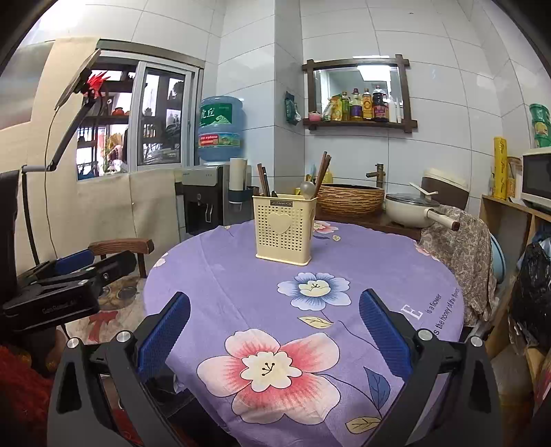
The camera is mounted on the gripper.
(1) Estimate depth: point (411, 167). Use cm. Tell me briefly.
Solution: 108.1 cm.
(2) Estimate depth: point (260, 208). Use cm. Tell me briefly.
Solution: 48.9 cm.
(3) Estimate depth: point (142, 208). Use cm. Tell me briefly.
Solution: 99.5 cm.
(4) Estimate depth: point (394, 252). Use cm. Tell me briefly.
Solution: 52.6 cm.
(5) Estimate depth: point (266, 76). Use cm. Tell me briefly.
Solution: 101.6 cm.
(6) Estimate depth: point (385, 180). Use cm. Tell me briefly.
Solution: 119.7 cm.
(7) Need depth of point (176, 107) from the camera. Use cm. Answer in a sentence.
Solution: The depth is 111.1 cm.
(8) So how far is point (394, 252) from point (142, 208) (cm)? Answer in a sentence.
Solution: That's roughly 117.6 cm.
